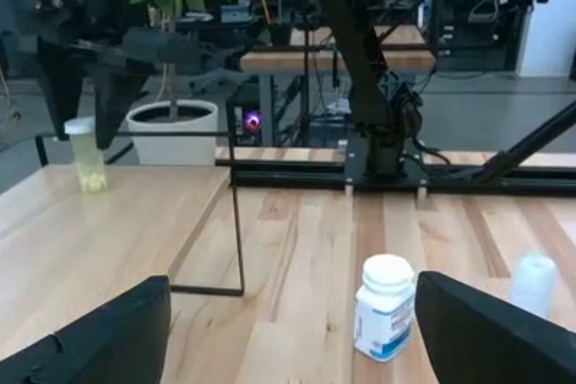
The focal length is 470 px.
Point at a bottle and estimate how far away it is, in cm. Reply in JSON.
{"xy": [384, 300], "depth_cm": 38.7}
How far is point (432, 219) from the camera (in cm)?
63.9
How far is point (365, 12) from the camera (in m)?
0.560
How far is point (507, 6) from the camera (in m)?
1.835
